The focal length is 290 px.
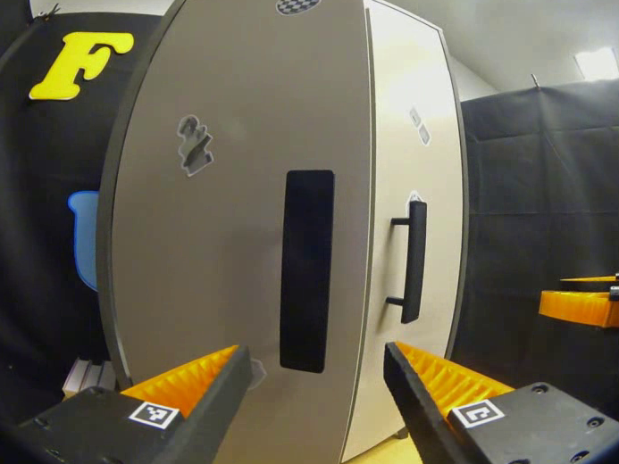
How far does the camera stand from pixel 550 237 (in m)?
0.813

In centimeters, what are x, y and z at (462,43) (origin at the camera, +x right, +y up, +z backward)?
(114.6, 158.2, -146.0)

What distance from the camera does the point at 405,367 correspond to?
0.377 feet

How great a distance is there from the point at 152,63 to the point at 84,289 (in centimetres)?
64.4

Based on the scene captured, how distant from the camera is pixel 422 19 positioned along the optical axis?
427 mm

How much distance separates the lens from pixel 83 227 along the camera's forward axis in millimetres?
558

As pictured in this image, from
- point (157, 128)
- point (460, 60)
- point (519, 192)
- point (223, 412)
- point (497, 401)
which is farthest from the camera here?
point (460, 60)

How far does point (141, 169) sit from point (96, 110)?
1.946 ft

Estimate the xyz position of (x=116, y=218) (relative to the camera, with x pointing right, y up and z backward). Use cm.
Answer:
(-20.0, 1.3, -24.8)

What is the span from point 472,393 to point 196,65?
34.9 centimetres

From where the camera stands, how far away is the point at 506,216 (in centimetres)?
97.7

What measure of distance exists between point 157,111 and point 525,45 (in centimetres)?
237.8

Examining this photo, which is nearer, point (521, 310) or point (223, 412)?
point (223, 412)

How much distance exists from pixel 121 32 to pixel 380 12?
2.620 ft

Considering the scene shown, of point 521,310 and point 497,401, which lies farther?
point 521,310

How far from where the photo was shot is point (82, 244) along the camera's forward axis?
558 millimetres

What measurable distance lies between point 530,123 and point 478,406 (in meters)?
1.320

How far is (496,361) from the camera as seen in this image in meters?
0.903

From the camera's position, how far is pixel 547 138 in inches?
31.89

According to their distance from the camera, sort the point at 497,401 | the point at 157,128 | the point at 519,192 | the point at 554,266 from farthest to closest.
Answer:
the point at 519,192 → the point at 554,266 → the point at 157,128 → the point at 497,401

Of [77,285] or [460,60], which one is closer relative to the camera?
[77,285]

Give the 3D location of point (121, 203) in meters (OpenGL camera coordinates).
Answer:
(-0.194, 0.030, -0.247)

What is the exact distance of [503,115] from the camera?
95.8 cm
